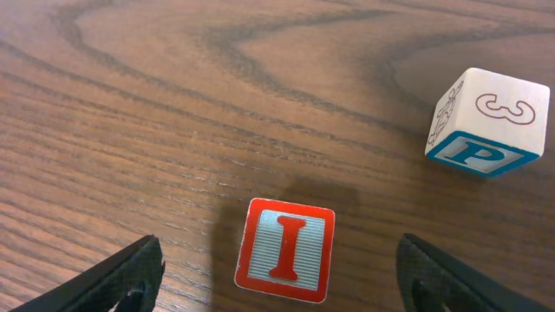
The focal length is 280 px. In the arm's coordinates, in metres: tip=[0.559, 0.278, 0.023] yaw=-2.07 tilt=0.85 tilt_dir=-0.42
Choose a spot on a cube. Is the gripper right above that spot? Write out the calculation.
Cube: pixel (486, 138)
Where the gripper would land: (279, 261)
Gap right in the picture ≈ 0.077 m
Gap up in the picture ≈ 0.040 m
Picture right, in the arm's axes = (cos(yaw), sin(yaw)) = (cos(-2.07), sin(-2.07)) = (-0.479, -0.878)
Picture up, in the arm's axes = (-sin(yaw), cos(yaw)) = (0.878, -0.479)
Move = gap right × picture right + gap up × picture up = 0.077 × (-0.479, -0.878) + 0.040 × (0.878, -0.479) = (-0.002, -0.087) m
Goal = tip + move = (0.559, 0.278) + (-0.002, -0.087) = (0.557, 0.191) m
Length of the move = √((-0.002)² + (-0.087)²) = 0.087 m
Lined up (within 0.02 m)? 0.087 ≥ 0.02, so no
